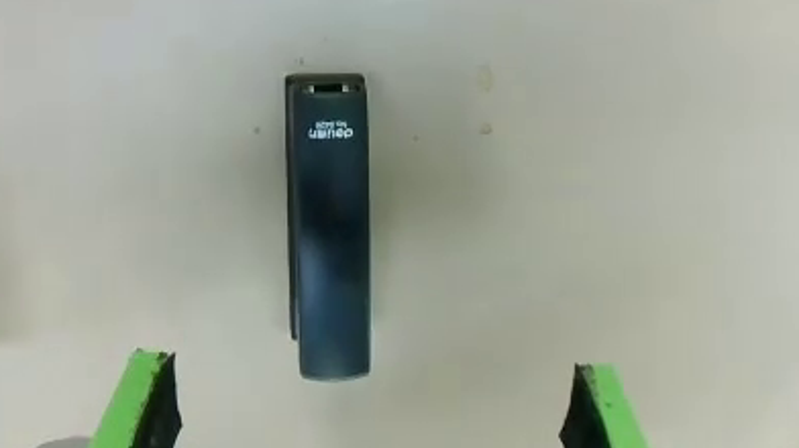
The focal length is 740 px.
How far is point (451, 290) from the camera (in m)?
0.308
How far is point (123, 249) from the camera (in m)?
0.309
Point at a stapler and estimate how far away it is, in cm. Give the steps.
Position in the image: (331, 229)
Opposite edges: (326, 73), (331, 379)
Size in the image = sqrt((331 - 326)^2 + (379 - 73)^2) = 306 px
Physical size ≈ 11.5 cm
Distance from the camera = focal length * physical size / size in the image = 740 * 11.5 / 306 = 27.8 cm
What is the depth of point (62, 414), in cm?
33.0
